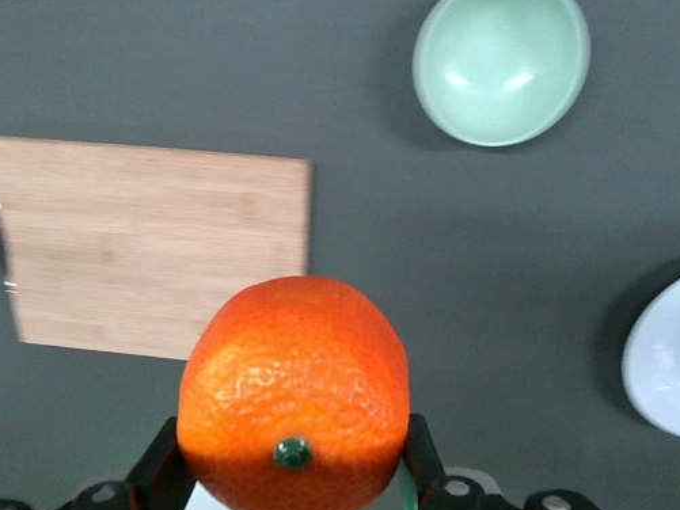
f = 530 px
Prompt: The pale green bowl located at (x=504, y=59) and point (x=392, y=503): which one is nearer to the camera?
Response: the pale green bowl located at (x=504, y=59)

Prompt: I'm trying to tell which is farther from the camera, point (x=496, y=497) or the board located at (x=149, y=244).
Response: the board located at (x=149, y=244)

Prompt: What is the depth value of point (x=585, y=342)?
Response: 575mm

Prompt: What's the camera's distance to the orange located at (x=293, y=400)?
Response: 125mm

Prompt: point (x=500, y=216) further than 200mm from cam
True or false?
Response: true

